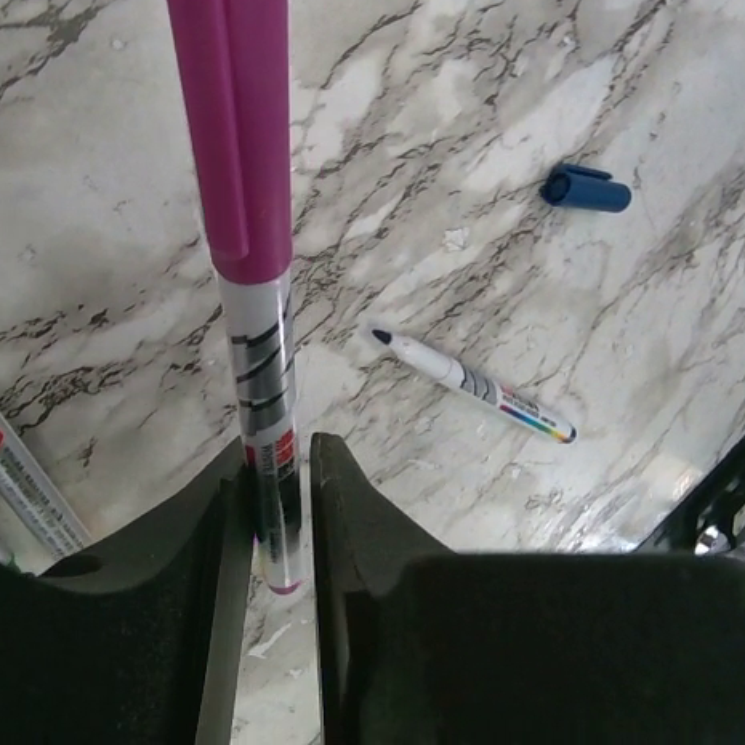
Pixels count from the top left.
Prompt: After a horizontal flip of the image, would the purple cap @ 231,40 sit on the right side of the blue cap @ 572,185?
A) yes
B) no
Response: A

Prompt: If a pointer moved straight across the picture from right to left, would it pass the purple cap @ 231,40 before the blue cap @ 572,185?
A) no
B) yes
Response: A

